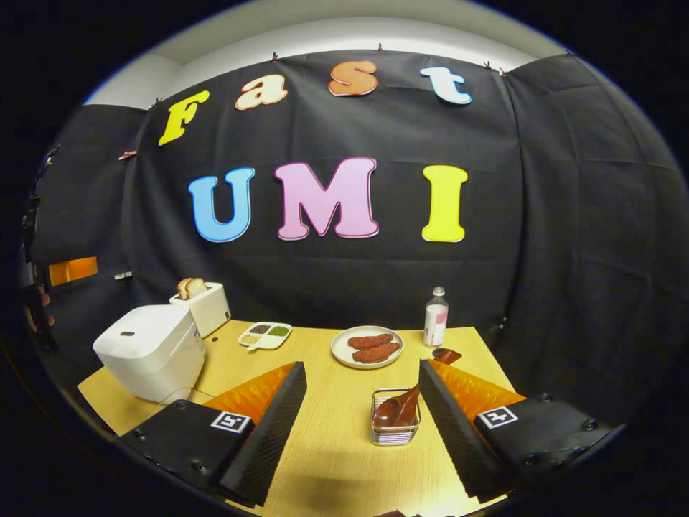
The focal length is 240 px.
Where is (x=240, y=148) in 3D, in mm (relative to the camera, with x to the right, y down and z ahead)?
(-414, -486, 741)

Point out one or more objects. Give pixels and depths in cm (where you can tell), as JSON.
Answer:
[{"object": "toaster", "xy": [203, 301], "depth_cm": 66.0}, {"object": "wire chopstick holder", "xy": [395, 429]}, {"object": "rice cooker", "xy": [150, 348]}, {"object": "small bottle", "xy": [435, 315], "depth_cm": 55.8}, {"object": "seasoning tray", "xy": [265, 334], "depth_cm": 68.9}]

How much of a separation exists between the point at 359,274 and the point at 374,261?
77 millimetres

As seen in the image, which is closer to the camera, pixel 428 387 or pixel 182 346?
pixel 428 387

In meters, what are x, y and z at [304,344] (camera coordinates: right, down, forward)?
(-0.125, 0.296, 0.653)

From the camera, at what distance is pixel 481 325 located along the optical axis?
81.9 cm

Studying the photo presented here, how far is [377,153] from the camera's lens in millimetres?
733

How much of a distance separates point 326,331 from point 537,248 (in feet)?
2.823

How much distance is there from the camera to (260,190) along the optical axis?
2.535 feet

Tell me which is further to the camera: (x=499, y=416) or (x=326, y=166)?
(x=326, y=166)

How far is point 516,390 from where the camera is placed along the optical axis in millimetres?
574

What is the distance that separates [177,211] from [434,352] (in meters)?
1.160

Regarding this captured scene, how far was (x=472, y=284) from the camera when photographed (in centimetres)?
79.5

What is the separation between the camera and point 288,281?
83.3 cm

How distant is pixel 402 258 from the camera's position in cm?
79.4

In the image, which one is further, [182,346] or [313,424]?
[182,346]

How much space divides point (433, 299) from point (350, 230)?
37.9cm

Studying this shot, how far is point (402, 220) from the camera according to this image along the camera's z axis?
77.2 cm
